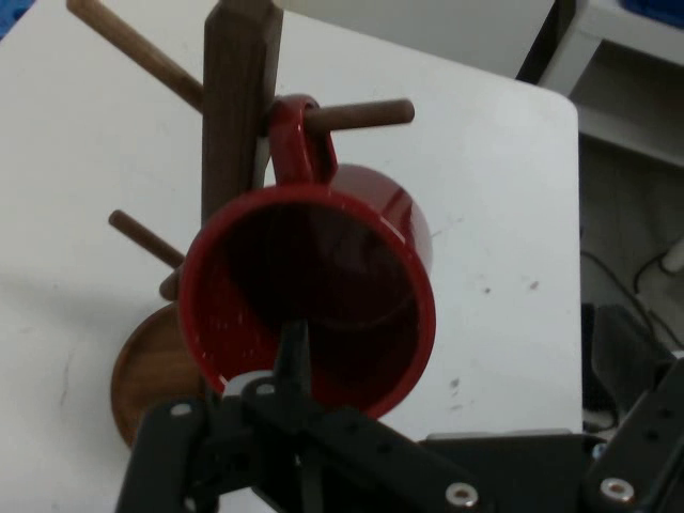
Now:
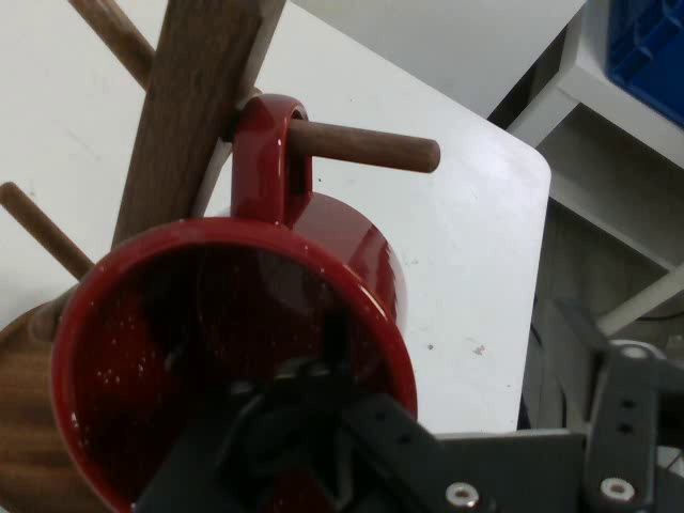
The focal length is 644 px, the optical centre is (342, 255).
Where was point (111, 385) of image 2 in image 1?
[222, 329]
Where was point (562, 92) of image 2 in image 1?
[583, 33]
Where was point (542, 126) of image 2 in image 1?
[571, 70]
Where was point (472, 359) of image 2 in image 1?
[528, 295]
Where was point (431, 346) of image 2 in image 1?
[488, 290]
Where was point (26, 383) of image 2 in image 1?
[155, 374]
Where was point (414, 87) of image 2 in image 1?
[429, 63]
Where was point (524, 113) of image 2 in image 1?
[552, 62]
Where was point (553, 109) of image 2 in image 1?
[577, 52]
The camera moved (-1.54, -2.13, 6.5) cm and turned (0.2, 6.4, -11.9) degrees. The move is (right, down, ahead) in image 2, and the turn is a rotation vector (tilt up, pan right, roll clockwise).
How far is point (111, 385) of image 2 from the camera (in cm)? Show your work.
Match in image 1: (222, 329)
Lens distortion: small
Corrected for the turn = (222, 329) rotated by (-0.2, -6.4, 11.9) degrees = (133, 299)
Parallax in y = 299 − 385 = -86 px
Pixels from centre = 299 − 255 = 44 px
Depth = (focal length × move down − pixels from centre × move ahead) ÷ parallax = (644 × (-2.13) − 44 × 6.5) ÷ (-86) = (-1371.72 − 286) ÷ (-86) = -1657.72 ÷ (-86) = 19.3 cm
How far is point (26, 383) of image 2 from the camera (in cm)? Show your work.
Match in image 1: (155, 374)
Lens distortion: small
Corrected for the turn = (155, 374) rotated by (-0.2, -6.4, 11.9) degrees = (52, 331)
Parallax in y = 331 − 383 = -52 px
Pixels from centre = 331 − 255 = 76 px
Depth = (focal length × move down − pixels from centre × move ahead) ÷ parallax = (644 × (-2.13) − 76 × 6.5) ÷ (-52) = (-1371.72 − 494) ÷ (-52) = -1865.72 ÷ (-52) = 35.9 cm
